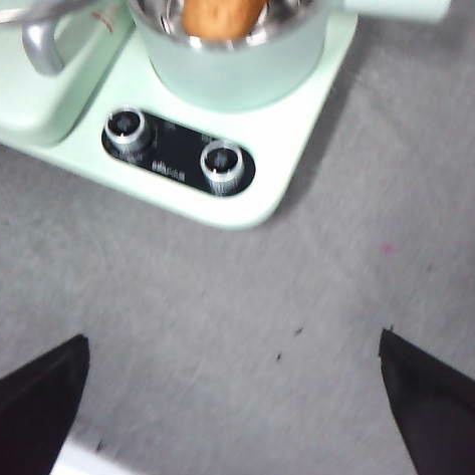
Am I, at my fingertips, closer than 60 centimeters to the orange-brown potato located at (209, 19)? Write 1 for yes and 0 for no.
1

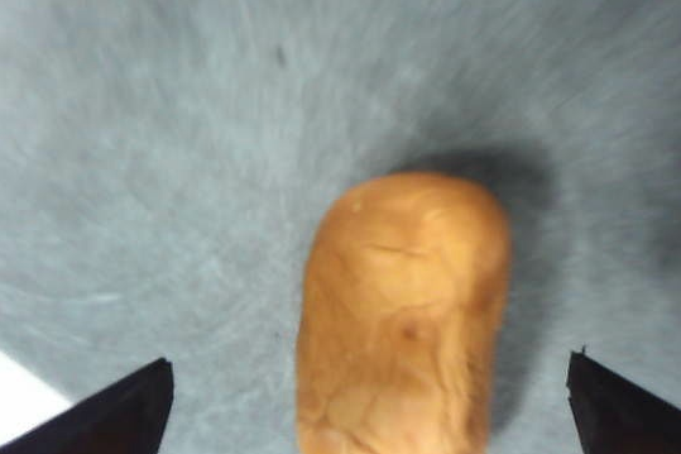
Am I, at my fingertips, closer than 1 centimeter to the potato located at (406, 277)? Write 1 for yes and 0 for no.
0

